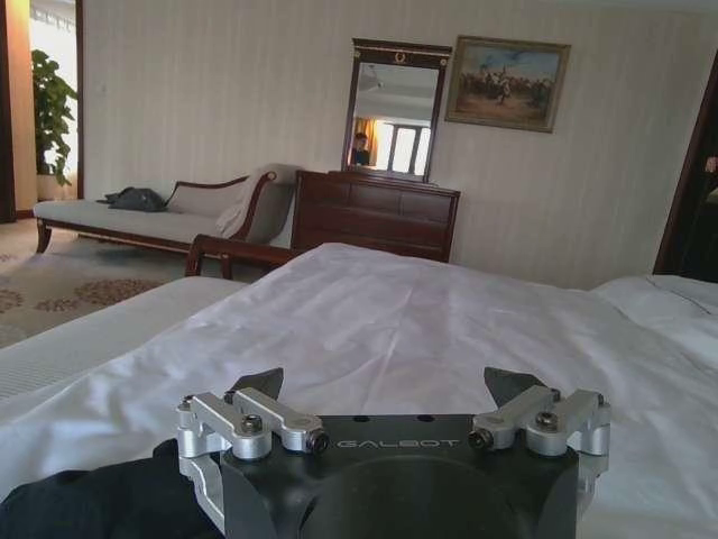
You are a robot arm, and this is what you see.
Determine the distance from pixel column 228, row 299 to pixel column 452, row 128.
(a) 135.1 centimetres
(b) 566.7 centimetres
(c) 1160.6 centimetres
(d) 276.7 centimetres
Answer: (d)
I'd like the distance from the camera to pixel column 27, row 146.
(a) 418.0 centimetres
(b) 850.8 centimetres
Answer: (a)
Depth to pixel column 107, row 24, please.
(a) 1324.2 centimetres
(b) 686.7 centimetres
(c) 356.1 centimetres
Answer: (c)
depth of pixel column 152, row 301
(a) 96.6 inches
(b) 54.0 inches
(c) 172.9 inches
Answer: (b)
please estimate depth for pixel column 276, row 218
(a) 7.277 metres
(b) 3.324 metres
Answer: (b)
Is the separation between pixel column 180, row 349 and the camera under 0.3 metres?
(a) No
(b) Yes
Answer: (a)
